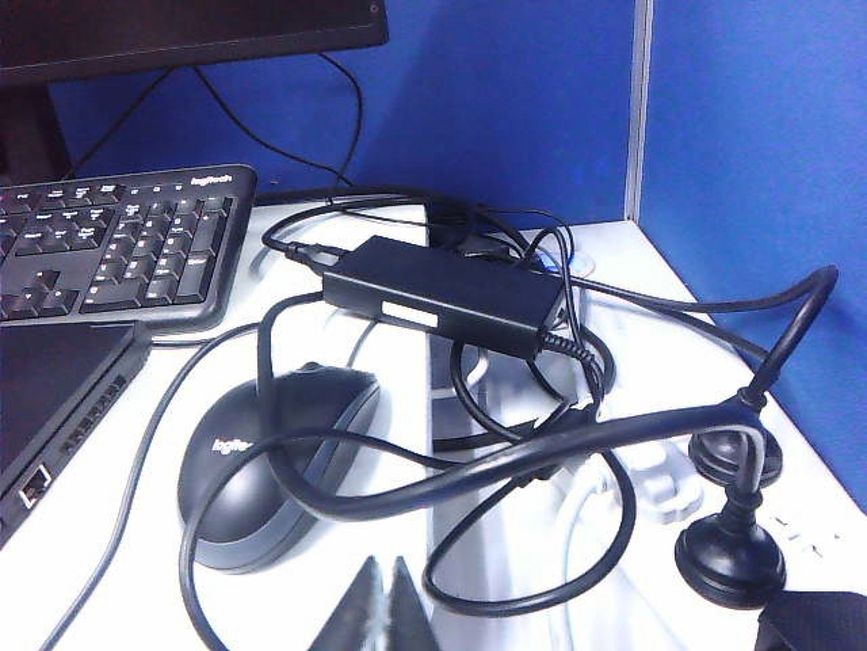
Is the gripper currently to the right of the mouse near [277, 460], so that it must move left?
Yes.
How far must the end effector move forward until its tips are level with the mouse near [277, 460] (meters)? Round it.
0.08 m.
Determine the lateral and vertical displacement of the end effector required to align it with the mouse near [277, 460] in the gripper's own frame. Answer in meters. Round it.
0.05 m left; 0.06 m down.
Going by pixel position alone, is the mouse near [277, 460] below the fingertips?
No.
